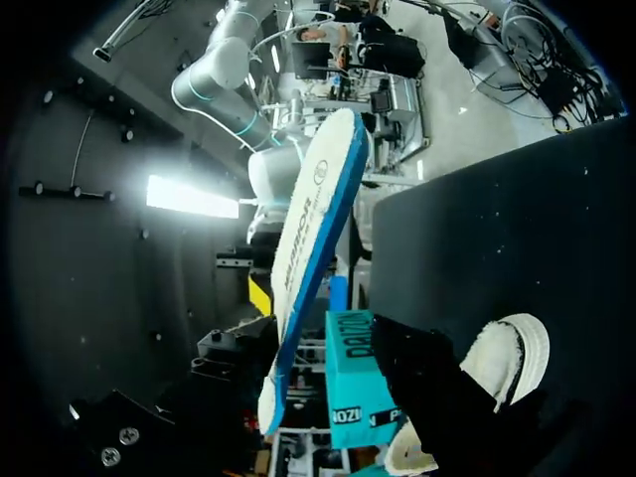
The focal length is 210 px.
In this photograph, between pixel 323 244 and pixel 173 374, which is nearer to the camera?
pixel 323 244

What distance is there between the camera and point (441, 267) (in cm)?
29.7

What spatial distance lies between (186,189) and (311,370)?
12.974 feet

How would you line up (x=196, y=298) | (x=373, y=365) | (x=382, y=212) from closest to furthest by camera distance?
(x=373, y=365) → (x=382, y=212) → (x=196, y=298)

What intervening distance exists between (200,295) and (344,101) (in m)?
3.84

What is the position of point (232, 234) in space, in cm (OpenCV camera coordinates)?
(-223.9, -26.6, 472.7)

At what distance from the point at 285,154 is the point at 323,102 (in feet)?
6.05

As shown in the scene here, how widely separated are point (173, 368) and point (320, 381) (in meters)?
2.87

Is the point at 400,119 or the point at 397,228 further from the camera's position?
the point at 400,119

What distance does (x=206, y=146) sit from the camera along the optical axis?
2.75 meters

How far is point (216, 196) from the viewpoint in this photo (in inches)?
100.86

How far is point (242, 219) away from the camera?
17.335 feet

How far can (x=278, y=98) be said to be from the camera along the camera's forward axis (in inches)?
170.21

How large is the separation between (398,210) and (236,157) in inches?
177.80

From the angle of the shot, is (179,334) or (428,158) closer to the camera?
(428,158)

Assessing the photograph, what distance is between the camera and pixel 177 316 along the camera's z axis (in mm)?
2643

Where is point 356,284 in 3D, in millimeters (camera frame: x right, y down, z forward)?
(222, 280, 1452)

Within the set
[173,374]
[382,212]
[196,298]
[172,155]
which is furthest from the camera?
[196,298]

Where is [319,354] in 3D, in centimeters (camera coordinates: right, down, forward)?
(-10.9, 226.8, 394.8)

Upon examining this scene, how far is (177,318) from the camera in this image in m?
2.65

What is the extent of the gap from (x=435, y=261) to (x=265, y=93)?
5.28 meters

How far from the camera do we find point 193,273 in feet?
10.38

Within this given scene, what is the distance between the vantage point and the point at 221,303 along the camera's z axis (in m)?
4.22
